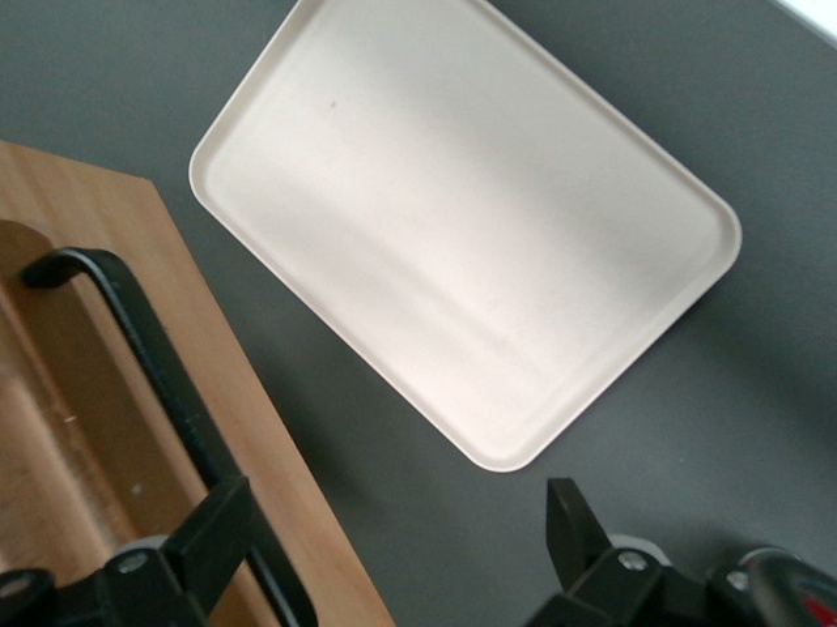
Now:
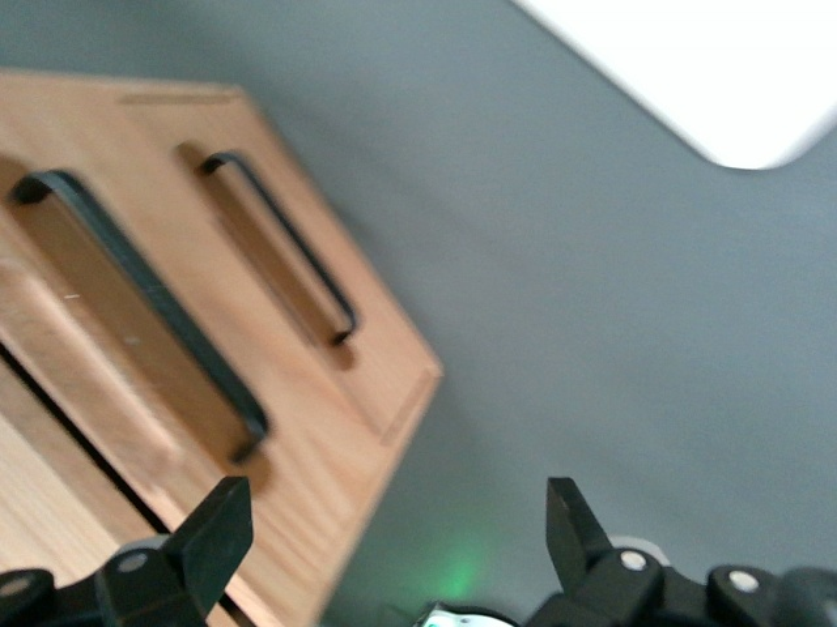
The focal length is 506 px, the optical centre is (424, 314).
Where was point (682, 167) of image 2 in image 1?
[452, 457]
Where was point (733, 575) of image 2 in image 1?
on the gripper
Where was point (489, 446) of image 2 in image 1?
out of view
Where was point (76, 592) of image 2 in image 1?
on the gripper
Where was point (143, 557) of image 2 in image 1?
on the gripper
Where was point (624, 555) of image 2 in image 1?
on the gripper
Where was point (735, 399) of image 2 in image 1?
out of view
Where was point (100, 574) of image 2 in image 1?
on the gripper
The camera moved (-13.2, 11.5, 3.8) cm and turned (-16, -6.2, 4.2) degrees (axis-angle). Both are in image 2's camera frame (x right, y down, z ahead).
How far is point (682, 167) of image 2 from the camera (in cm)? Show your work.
Same point in image 1: (452, 457)
Lens distortion: small
With the camera's turn undone = (452, 457) rotated by (16, 6.2, -4.2) degrees = (511, 309)
Disparity in x = 511 − 682 = -171 px
Pixels from centre = 511 − 424 = 87 px
Depth = (focal length × move right − pixels from centre × move ahead) ÷ disparity = (506 × (-13.2) − 87 × 3.8) ÷ (-171) = (-6679.2 − 330.6) ÷ (-171) = -7009.8 ÷ (-171) = 41.0 cm
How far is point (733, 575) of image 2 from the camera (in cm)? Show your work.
Same point in image 1: it moves with the camera, so can't triangulate
Depth ≈ 8.9 cm
